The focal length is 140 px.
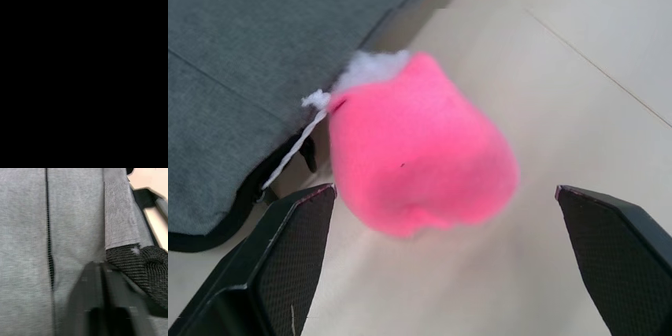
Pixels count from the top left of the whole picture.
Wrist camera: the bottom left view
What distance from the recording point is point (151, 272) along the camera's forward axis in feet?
0.268

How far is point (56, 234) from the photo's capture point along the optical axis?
0.346 ft

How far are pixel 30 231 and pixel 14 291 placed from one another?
0.149 ft

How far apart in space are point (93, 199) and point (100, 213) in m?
0.017

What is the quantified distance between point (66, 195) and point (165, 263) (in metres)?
0.095

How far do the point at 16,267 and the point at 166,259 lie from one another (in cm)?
9.7

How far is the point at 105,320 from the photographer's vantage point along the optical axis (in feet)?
0.199

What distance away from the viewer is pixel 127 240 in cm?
8.9

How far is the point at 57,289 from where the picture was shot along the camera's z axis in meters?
0.086

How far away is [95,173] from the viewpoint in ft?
0.453

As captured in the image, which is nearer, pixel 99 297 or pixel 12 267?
pixel 99 297

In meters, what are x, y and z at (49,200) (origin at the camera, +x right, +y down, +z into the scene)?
(-0.030, -0.043, 0.117)

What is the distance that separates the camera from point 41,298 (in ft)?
0.269

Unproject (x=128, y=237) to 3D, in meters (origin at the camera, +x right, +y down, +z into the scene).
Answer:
(0.028, -0.009, 0.089)

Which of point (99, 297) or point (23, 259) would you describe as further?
point (23, 259)

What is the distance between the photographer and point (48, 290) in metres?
0.085
